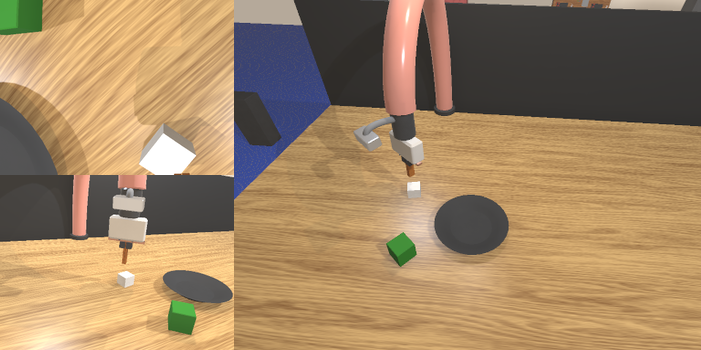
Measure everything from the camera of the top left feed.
the block @ [167, 153] / the cube @ [11, 6] distance ... 0.18 meters
spatial distance the spot at [119, 41] to the spot at [208, 126] ... 0.11 meters
closer to viewer the spot at [42, 86] vs the block @ [167, 153] ... the block @ [167, 153]
farther from viewpoint the spot at [16, 89] vs the spot at [208, 126] ... the spot at [16, 89]
the cube @ [11, 6] depth ... 0.18 meters
depth at the spot at [104, 6] ... 0.21 meters
the spot at [66, 101] depth ... 0.23 meters
